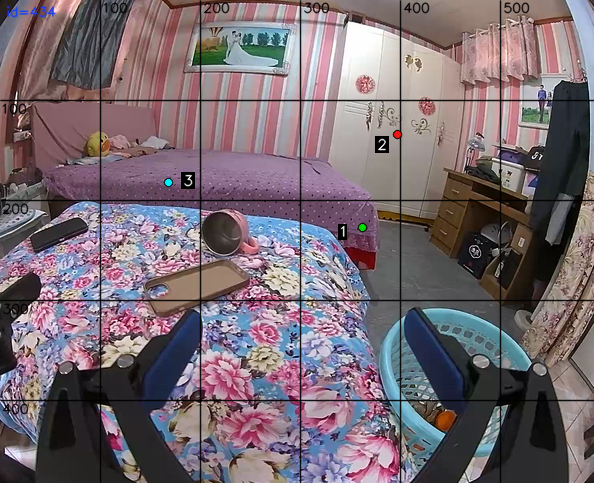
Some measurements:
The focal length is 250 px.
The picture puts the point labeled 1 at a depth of 114.5 centimetres.
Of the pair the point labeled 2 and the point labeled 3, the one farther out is the point labeled 2.
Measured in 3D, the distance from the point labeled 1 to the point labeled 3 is 95.6 centimetres.
